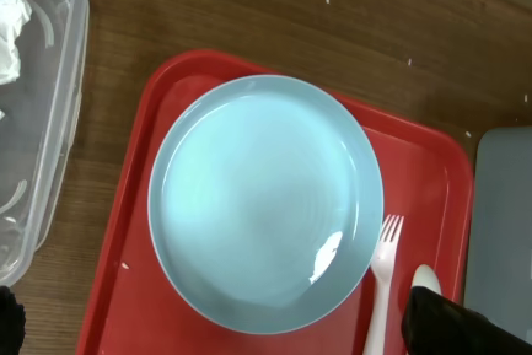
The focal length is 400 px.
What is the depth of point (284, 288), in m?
0.303
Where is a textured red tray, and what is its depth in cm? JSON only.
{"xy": [151, 344], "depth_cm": 27.6}
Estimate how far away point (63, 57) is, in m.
0.265
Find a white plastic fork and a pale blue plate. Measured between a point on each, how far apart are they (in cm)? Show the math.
White plastic fork: at (382, 263), depth ≈ 32.7 cm
Pale blue plate: at (266, 204), depth ≈ 30.3 cm
Offset across the image ≈ 11.2 cm
Depth offset = 32.7 - 30.3 = 2.4 cm
Distance = sqrt(offset across the image^2 + depth offset^2) = sqrt(11.2^2 + 2.4^2) = 11.5 cm
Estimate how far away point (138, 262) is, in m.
0.277
